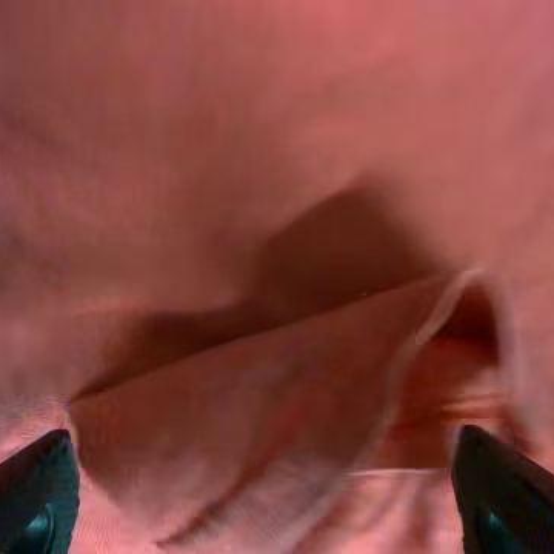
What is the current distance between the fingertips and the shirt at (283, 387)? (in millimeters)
24 mm
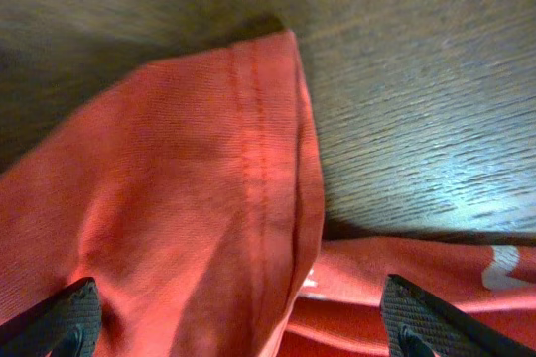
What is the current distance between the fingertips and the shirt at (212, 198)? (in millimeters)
29 mm
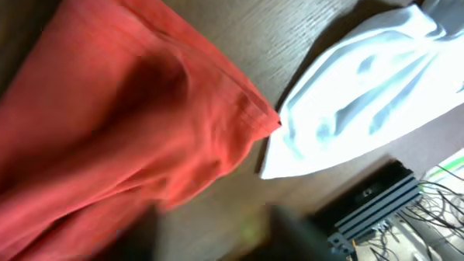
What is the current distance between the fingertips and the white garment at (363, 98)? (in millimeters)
177 mm
